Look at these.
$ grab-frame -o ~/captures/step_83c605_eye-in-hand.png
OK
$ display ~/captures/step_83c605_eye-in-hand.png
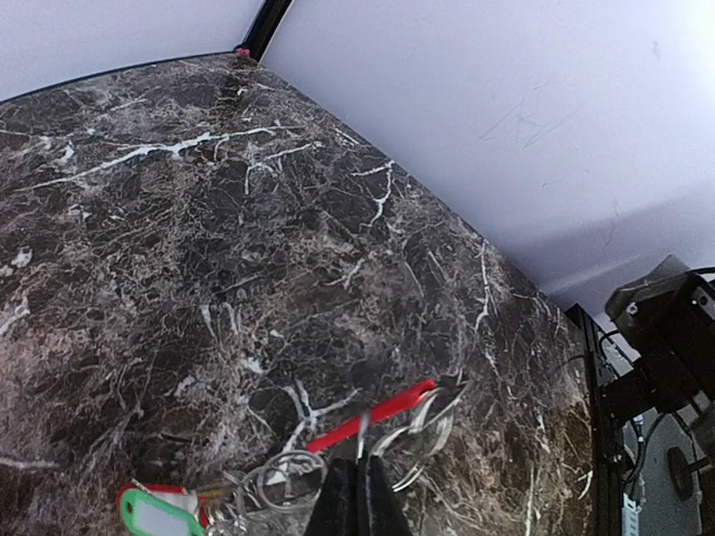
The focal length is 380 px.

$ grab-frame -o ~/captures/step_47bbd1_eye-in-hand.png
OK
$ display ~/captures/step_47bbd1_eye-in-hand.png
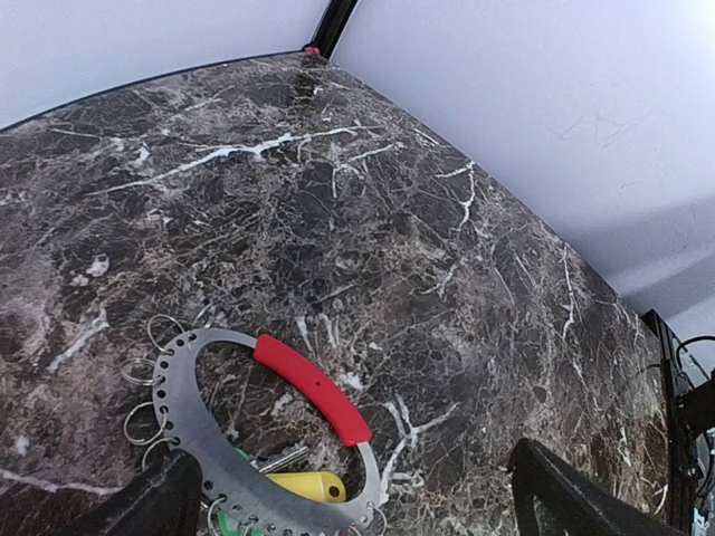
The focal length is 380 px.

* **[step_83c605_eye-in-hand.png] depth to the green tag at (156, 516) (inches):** 6
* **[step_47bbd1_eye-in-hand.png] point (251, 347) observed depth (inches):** 8
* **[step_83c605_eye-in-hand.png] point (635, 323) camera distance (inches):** 7
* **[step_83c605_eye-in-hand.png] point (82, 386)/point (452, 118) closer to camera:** point (82, 386)
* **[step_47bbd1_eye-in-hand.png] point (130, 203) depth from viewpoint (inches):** 9
